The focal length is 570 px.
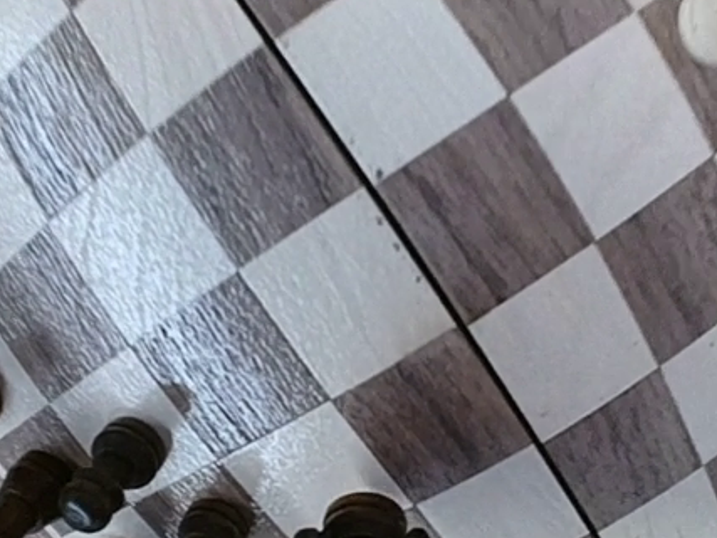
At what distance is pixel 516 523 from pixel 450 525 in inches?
0.57

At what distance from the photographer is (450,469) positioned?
0.111 m

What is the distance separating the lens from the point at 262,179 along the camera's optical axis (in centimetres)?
9.9

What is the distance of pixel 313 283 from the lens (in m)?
0.103

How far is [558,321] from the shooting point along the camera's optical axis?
102 mm

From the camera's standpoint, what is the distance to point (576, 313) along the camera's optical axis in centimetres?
10.1

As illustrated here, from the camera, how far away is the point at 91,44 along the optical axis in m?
0.095

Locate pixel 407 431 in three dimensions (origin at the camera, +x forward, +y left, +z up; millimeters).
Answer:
(109, -10, -32)

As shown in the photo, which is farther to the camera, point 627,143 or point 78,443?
point 78,443

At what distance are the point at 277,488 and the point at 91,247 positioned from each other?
0.063 m

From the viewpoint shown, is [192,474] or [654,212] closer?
[654,212]

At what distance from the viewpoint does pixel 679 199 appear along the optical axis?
95 mm

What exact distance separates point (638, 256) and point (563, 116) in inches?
1.17

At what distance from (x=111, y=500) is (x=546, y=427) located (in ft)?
0.282

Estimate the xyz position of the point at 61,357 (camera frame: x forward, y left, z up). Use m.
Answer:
(0.113, 0.065, -0.020)

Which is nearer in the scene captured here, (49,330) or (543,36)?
(543,36)

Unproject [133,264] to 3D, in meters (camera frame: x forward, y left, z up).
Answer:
(0.105, 0.044, 0.001)

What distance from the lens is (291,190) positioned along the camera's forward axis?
99 millimetres

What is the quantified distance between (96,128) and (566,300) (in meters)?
0.094

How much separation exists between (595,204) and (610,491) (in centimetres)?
6.3

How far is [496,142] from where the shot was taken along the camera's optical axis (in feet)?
0.311
